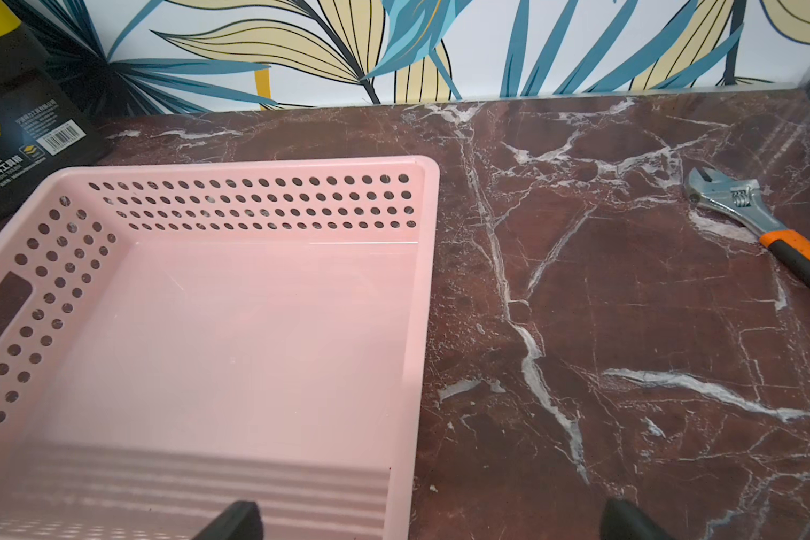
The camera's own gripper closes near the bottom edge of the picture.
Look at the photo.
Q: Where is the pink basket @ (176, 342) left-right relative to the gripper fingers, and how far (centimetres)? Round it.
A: Close to 22 cm to the left.
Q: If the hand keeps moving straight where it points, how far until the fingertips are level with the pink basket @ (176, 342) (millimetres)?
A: That'd be 204 mm.
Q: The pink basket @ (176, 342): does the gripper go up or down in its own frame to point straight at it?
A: Move down.
